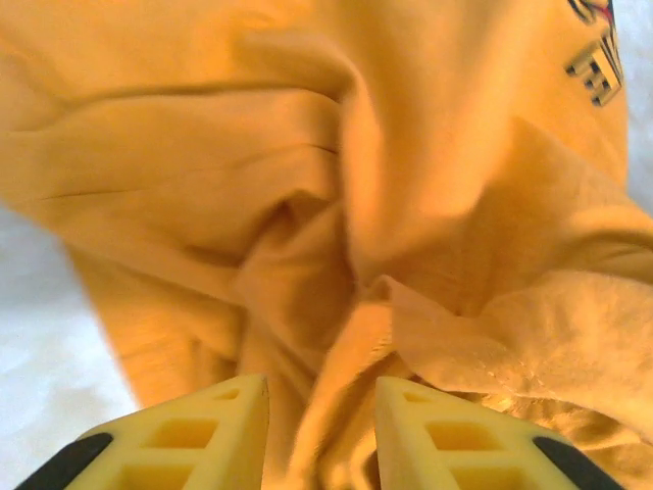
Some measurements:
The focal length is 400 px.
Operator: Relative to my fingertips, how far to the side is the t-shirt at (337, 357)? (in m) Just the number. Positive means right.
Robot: 0.005
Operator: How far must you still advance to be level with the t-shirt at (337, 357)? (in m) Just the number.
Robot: 0.035
